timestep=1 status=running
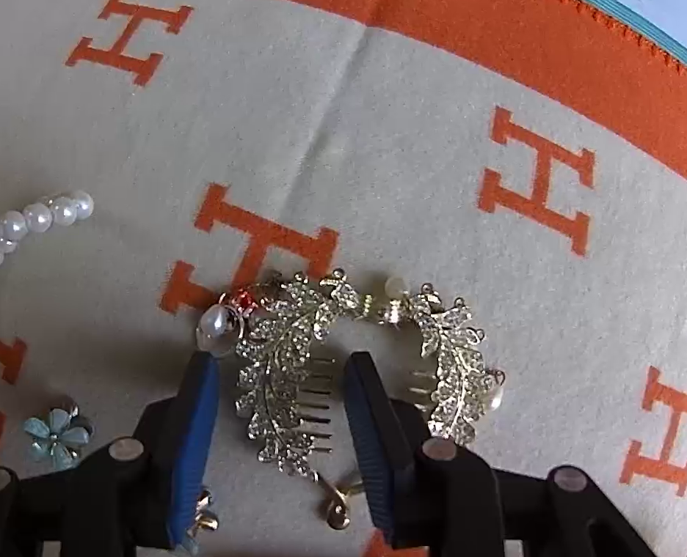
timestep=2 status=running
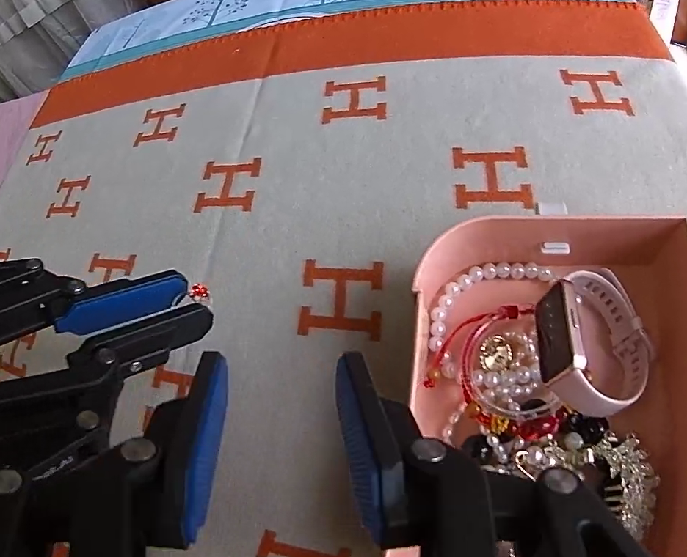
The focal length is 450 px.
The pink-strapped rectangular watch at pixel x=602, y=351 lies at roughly 192 millimetres from the camera.
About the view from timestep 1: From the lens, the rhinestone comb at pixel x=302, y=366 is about 128 millimetres away.
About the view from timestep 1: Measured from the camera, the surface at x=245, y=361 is 127 millimetres away.
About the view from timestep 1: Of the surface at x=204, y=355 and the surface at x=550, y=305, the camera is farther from the surface at x=550, y=305.
